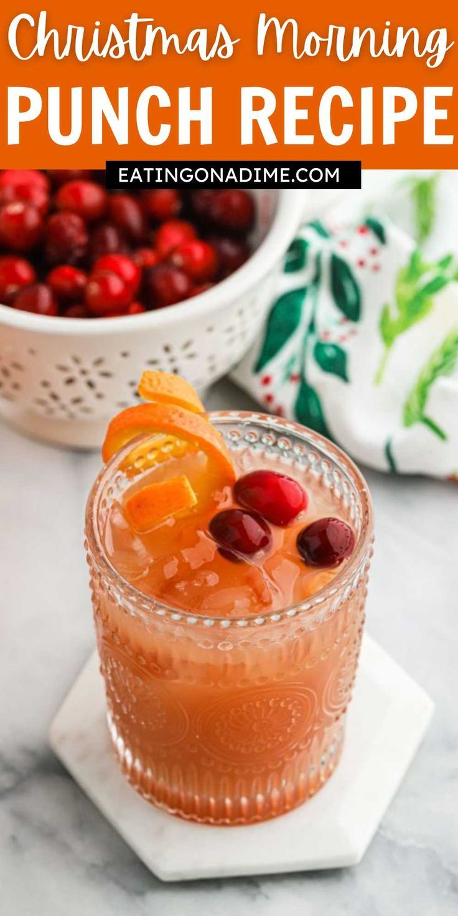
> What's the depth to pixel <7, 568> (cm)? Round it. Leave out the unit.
62
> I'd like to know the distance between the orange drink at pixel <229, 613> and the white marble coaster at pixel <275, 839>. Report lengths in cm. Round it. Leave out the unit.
9
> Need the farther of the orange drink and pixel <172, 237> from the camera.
pixel <172, 237>
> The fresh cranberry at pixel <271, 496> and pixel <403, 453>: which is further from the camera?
pixel <403, 453>
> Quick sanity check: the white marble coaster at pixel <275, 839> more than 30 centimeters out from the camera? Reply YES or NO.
YES
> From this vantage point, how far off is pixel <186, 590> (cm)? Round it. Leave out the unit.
49
